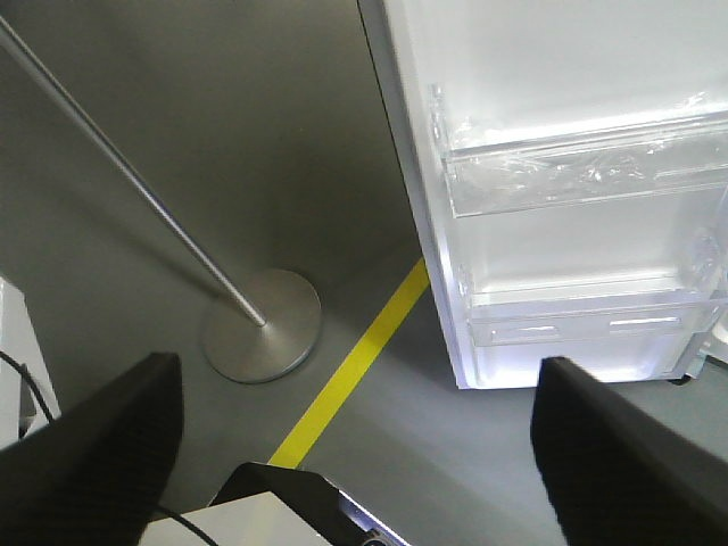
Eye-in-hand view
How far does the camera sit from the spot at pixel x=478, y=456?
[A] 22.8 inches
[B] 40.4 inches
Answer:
B
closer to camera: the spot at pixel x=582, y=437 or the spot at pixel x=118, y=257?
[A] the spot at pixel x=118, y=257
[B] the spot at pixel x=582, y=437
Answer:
B
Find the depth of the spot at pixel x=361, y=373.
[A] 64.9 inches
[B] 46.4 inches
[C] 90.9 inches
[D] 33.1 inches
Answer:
B
